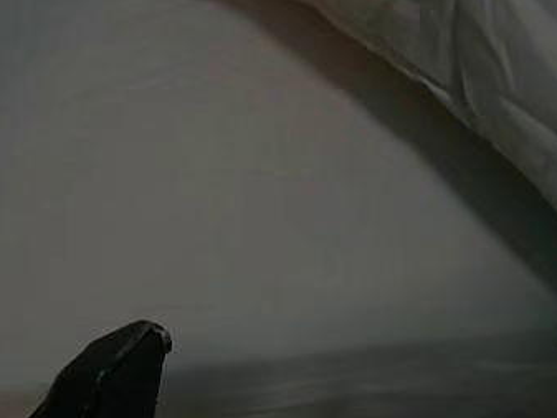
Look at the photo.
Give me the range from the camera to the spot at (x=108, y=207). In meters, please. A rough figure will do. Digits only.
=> 0.39
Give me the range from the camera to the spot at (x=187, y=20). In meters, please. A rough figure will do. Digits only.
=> 0.42
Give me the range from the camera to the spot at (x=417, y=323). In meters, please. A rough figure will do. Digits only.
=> 0.31
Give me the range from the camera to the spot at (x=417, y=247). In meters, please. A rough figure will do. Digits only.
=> 0.32
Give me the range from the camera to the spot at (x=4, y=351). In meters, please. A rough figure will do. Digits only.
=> 0.38
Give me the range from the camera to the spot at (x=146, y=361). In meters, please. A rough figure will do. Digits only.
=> 0.10
